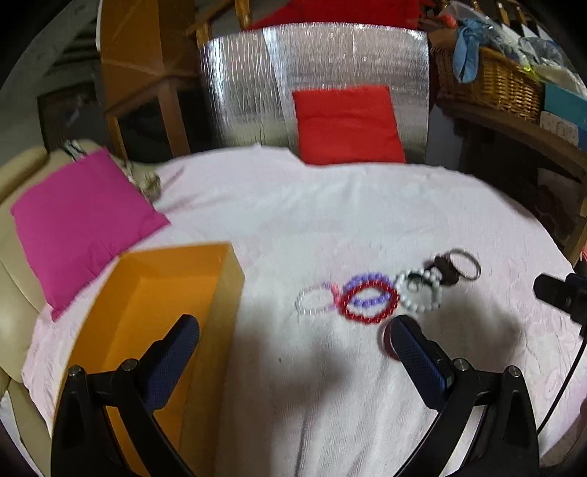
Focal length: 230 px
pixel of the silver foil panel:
column 316, row 73
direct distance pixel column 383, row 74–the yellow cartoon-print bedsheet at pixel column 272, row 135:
not in view
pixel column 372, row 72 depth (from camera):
67.4 centimeters
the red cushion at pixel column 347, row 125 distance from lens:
72.5 centimeters
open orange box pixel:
column 154, row 330
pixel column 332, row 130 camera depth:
73.4 centimeters
